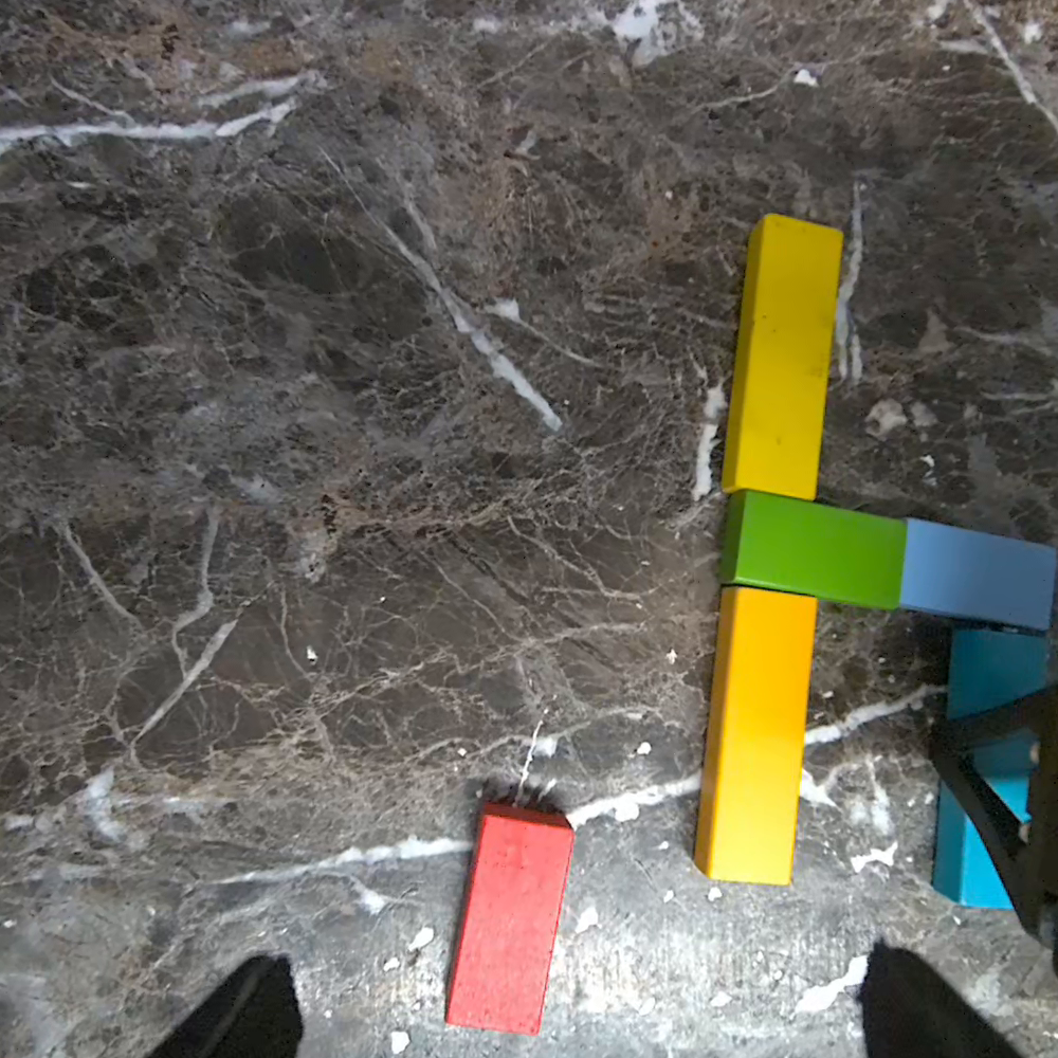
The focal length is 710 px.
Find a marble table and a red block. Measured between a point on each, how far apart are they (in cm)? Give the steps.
Marble table: at (12, 515), depth ~ 21.8 cm
Red block: at (509, 928), depth ~ 22.2 cm
Difference in the image plane ~ 19.4 cm
Depth difference = 22.2 - 21.8 = 0.4 cm
Total distance = sqrt(difference in the image plane**2 + depth difference**2) = sqrt(19.4**2 + 0.4**2) = 19.4 cm
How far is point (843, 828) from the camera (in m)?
0.257
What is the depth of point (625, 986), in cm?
24.2
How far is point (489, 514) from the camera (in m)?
0.241
